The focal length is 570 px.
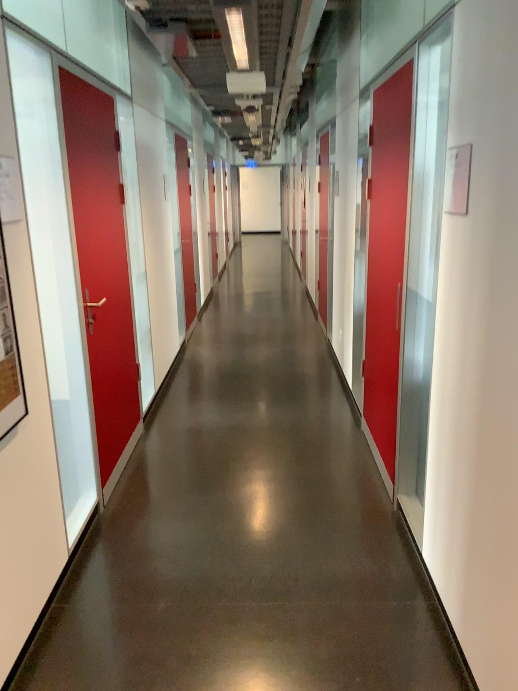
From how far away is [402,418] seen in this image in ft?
9.23

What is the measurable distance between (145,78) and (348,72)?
4.78 feet

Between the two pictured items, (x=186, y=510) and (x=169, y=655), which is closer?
(x=169, y=655)

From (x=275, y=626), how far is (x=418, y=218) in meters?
1.82

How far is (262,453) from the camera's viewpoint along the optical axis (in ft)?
11.6

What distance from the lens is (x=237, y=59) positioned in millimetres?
2754

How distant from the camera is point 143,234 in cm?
405

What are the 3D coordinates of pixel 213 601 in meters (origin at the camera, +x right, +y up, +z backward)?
(-0.18, -1.05, -2.28)

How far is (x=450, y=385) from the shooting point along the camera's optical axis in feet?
6.43

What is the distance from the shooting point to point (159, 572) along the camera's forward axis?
246cm

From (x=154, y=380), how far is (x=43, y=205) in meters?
2.27

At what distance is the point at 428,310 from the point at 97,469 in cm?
180

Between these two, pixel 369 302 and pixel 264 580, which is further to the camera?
pixel 369 302

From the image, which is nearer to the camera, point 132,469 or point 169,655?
point 169,655

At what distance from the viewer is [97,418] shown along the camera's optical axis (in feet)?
9.62

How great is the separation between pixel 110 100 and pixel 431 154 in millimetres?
1839

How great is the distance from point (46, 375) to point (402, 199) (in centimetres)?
179

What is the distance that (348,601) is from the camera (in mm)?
2270

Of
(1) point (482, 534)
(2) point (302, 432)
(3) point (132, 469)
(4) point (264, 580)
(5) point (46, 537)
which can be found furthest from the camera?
(2) point (302, 432)

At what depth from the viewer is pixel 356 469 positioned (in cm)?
330

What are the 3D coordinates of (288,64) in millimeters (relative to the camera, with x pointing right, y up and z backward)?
(221, 1962, -4117)

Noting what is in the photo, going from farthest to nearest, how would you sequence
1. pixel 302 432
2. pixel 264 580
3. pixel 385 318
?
pixel 302 432 > pixel 385 318 > pixel 264 580

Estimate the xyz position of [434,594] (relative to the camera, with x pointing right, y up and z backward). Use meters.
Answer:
(0.67, -0.98, -2.18)
